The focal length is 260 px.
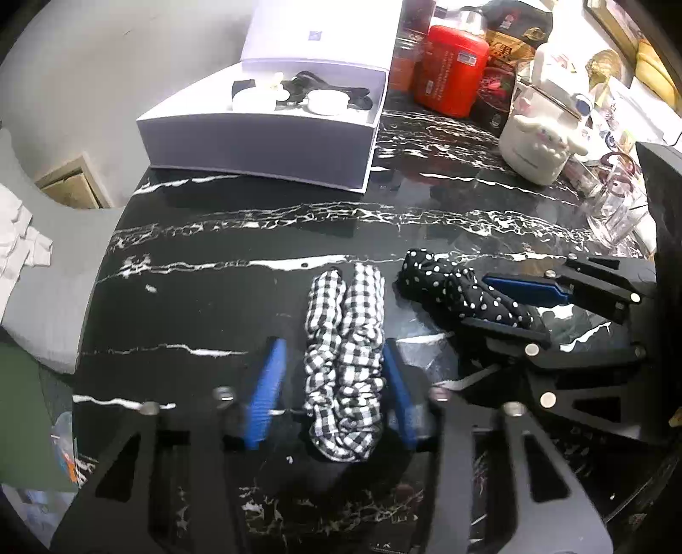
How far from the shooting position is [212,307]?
0.14 metres

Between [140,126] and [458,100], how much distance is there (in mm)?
432

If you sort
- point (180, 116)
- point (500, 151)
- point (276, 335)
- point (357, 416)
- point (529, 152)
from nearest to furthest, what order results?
point (357, 416) → point (276, 335) → point (180, 116) → point (529, 152) → point (500, 151)

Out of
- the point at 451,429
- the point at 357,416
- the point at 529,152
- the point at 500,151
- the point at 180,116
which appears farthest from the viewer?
the point at 500,151

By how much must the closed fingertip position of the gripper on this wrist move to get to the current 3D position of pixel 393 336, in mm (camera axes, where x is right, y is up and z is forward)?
(34, 0, 8)

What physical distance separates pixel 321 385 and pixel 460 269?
0.327 ft

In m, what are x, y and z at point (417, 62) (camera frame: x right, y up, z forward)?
(0.137, 0.342, 0.306)

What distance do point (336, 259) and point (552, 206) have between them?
0.30m

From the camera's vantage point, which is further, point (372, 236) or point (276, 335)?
point (372, 236)

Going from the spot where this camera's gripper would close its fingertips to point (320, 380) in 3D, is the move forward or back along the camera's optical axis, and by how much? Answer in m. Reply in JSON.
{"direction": "back", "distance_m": 0.033}

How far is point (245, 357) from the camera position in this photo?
0.412 ft

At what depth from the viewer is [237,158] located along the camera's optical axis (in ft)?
0.64

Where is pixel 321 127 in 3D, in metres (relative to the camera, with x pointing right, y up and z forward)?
(-0.008, 0.101, 0.161)

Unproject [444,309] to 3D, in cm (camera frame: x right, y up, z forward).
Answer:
(6.9, -2.3, 15.0)

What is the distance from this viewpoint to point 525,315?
116 millimetres

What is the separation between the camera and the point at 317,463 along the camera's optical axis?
99mm

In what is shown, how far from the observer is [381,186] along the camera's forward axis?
0.21m

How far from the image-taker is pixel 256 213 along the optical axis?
0.18 m

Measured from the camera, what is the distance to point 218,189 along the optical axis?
195 millimetres

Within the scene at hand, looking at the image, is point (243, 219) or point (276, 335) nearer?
point (276, 335)

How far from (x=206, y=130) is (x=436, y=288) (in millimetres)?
208

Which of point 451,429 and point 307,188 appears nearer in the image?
point 451,429

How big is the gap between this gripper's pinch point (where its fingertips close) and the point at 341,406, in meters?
0.04

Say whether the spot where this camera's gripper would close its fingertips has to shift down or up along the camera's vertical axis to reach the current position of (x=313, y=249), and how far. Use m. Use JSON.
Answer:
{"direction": "up", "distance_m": 0.050}

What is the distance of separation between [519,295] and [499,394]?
0.06 m

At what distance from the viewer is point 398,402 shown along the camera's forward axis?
0.250 feet

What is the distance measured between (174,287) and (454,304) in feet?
0.55
